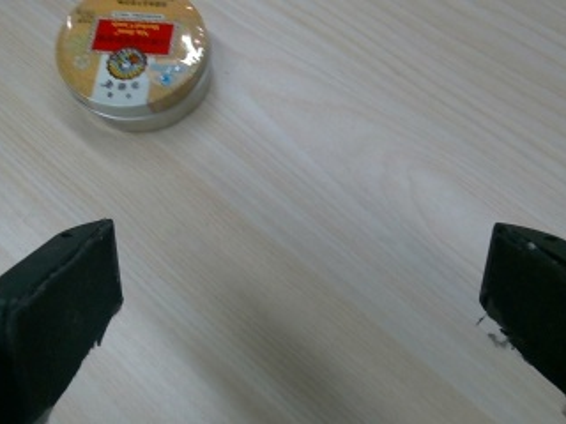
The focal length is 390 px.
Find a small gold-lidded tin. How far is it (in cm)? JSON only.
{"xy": [133, 45], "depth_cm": 17.7}
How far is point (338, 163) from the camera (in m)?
0.18
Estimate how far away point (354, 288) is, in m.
0.17
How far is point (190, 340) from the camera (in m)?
0.16
